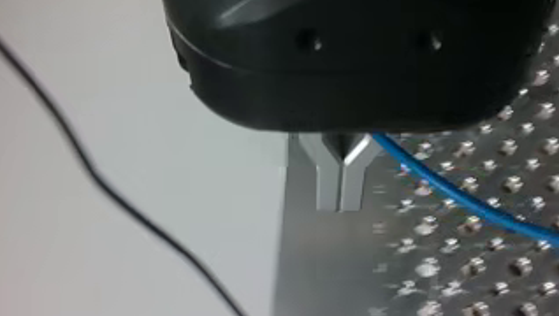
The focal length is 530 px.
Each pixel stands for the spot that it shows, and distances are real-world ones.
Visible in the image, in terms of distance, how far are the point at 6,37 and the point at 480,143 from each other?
31.4 cm

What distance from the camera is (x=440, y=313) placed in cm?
23.6

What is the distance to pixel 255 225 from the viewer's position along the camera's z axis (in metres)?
0.28

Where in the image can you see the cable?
[529,232]

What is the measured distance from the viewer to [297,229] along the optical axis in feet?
0.88

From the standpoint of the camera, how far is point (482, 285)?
9.35 inches

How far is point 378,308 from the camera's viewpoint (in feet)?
0.79

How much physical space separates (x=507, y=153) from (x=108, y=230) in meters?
0.21

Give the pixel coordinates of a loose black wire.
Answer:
(99, 179)

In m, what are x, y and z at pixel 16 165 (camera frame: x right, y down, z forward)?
(-0.154, 0.005, 0.322)

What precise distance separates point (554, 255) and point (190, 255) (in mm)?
174

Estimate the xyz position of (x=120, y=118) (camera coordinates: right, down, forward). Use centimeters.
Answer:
(-9.4, -2.3, 32.2)

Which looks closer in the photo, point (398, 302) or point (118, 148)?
point (398, 302)

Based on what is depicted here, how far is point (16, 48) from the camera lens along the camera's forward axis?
36.6 cm

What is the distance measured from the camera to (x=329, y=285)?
25.1cm

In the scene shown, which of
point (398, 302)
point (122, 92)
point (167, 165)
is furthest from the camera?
point (122, 92)

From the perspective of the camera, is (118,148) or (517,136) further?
(118,148)

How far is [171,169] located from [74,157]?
2.44 inches

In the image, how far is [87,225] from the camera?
11.63 inches
